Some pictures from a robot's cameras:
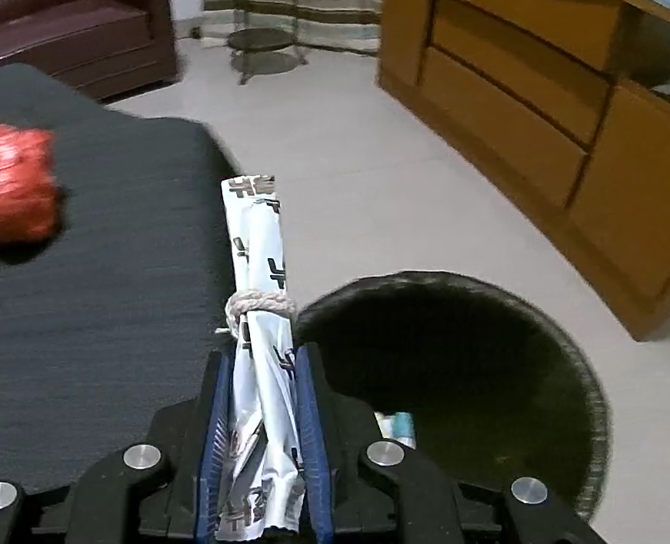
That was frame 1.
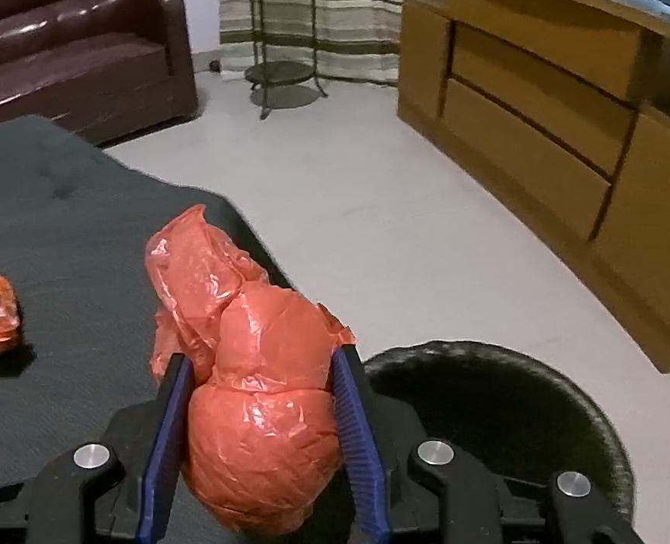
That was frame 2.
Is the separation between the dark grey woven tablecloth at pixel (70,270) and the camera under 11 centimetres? no
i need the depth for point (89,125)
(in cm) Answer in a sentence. Along the camera's viewing axis, point (89,125) is 150.1 centimetres out.
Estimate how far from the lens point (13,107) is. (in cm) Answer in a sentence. The estimated depth of point (13,107) from the camera is 127.6 centimetres.
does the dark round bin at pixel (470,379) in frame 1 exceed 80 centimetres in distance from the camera no
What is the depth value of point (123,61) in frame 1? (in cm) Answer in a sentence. The z-distance from the camera to point (123,61) in frame 1 is 150.5 centimetres.
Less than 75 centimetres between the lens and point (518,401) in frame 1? yes
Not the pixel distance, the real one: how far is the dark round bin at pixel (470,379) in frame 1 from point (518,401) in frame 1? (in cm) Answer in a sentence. The real-world distance between the dark round bin at pixel (470,379) in frame 1 and point (518,401) in frame 1 is approximately 4.8 centimetres.
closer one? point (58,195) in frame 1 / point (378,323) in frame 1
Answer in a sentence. Of point (378,323) in frame 1 and point (58,195) in frame 1, the one nearer the lens is point (58,195) in frame 1.
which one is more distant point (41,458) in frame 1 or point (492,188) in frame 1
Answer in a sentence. Comparing how far point (41,458) in frame 1 and point (492,188) in frame 1 are from the camera, the farther is point (492,188) in frame 1.
